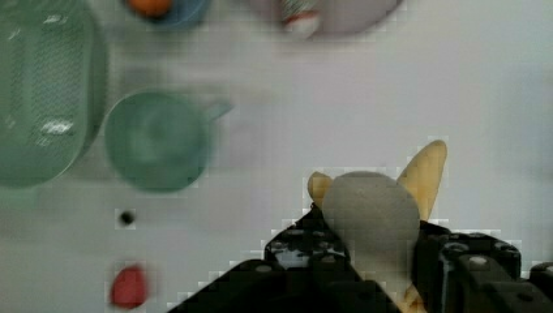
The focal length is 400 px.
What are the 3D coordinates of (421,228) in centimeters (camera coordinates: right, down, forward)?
(5.1, 2.8, 14.7)

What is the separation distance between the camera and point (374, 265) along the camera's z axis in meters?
0.139

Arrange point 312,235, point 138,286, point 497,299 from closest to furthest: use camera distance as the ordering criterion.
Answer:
point 497,299, point 312,235, point 138,286

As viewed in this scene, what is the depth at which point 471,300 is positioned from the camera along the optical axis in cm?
10.9

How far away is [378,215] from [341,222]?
14 millimetres

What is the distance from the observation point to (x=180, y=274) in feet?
1.668

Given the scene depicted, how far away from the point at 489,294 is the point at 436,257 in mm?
34

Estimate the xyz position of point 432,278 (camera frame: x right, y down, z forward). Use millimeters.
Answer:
(50, 42, 135)

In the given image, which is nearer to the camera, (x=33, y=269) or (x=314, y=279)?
(x=314, y=279)

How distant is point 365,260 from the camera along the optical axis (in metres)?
0.140

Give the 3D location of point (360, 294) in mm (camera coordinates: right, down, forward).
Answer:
(17, 31, 87)

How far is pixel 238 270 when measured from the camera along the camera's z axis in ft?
0.349

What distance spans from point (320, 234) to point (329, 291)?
4.6cm

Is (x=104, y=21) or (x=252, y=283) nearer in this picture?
(x=252, y=283)

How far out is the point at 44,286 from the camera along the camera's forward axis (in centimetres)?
51.5

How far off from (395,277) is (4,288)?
563 millimetres

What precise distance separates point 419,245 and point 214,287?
8.0 cm

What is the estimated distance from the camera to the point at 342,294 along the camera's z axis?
86 mm

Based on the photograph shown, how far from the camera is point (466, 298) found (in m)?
0.113

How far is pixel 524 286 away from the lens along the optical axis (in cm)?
9.2

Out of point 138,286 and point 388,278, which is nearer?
point 388,278

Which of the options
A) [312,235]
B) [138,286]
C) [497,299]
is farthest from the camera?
[138,286]
